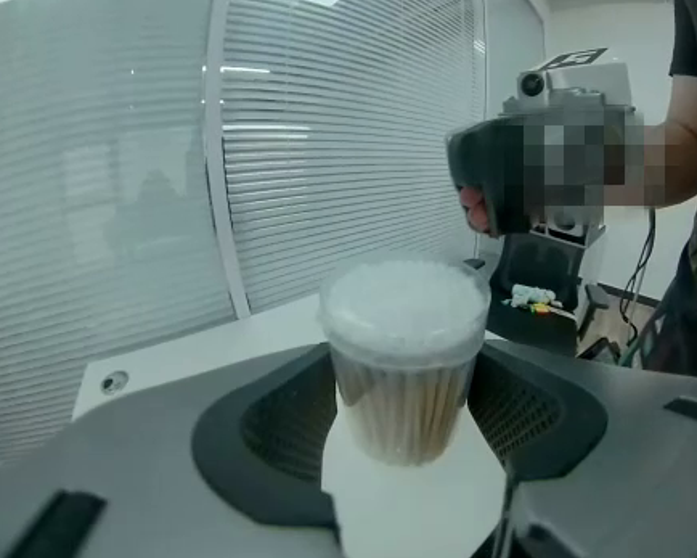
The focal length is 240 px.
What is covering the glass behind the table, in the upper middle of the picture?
It is a set of white horizontal blinds.
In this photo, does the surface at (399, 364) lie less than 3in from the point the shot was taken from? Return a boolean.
True
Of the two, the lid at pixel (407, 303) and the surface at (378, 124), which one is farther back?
Comparing how far the lid at pixel (407, 303) and the surface at (378, 124) are from the camera, the farther is the surface at (378, 124).
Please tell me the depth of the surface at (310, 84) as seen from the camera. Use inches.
From where the picture was taken, the surface at (310, 84) is about 18.7in away.
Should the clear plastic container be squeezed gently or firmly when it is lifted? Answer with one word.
Gently
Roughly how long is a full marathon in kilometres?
About 42 kilometres
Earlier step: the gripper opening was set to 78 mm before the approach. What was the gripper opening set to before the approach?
The gripper opening was set to 78 mm.
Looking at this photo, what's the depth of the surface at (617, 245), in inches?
The distance between the lens and the surface at (617, 245) is 50.4in.
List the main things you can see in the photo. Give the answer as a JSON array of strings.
["clear container of thin sticks", "gripper fingers", "white table", "window blinds", "hand-held device", "person's arm", "black chair"]
